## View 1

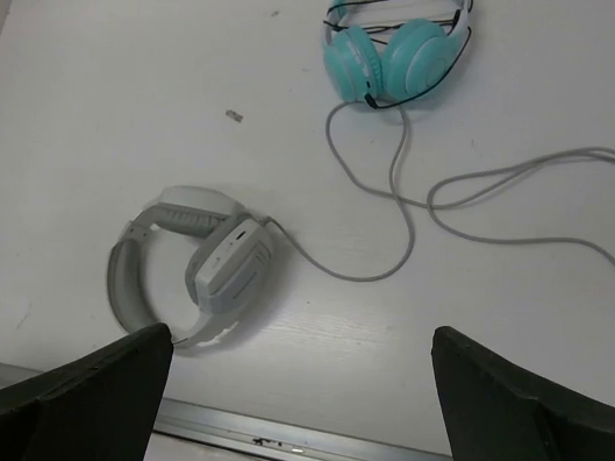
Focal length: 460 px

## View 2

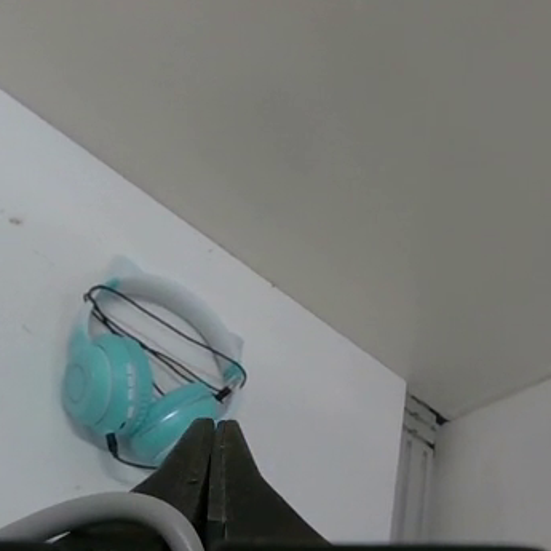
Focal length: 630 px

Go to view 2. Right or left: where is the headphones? left
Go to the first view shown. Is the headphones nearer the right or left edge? right
